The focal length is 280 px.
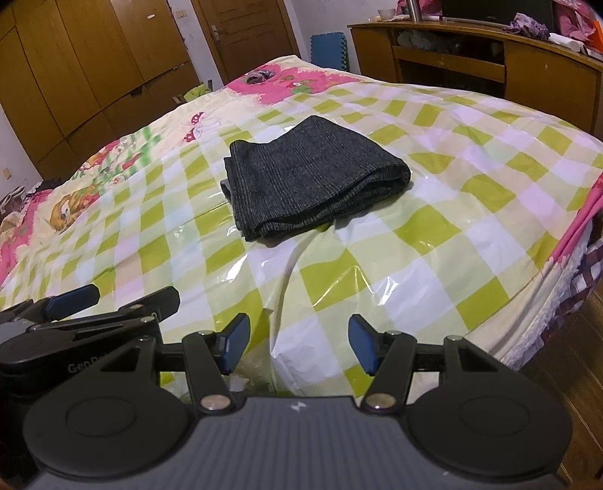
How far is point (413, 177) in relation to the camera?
1.100ft

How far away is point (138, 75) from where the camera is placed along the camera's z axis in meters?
1.610

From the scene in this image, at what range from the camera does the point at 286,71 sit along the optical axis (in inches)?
40.23

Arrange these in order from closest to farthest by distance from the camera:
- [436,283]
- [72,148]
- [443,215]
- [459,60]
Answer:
[436,283] → [443,215] → [459,60] → [72,148]

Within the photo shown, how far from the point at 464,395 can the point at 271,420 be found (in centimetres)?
4.4

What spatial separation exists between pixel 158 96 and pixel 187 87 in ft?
0.808

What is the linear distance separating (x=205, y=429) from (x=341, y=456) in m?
0.027

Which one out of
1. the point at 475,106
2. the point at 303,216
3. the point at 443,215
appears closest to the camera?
the point at 443,215

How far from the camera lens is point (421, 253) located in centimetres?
24.1

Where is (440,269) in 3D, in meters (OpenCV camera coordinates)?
(0.125, 0.014, 0.226)

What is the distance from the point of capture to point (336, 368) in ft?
0.700

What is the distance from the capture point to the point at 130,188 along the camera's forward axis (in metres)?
0.625

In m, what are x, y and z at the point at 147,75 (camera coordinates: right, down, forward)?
(-1.199, -1.410, 1.657)

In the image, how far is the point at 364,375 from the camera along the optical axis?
0.206 metres

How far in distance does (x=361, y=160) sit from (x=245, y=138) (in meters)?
0.311

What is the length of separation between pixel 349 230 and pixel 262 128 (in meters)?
0.375

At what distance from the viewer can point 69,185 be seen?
912 mm

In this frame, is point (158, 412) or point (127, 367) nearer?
point (158, 412)

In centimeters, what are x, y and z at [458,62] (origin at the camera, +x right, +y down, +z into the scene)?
(59.6, -71.4, 74.0)

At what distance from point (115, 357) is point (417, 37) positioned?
1385 millimetres

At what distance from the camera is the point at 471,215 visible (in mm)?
251

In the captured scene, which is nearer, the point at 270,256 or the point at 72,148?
the point at 270,256

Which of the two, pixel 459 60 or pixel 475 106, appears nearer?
pixel 475 106
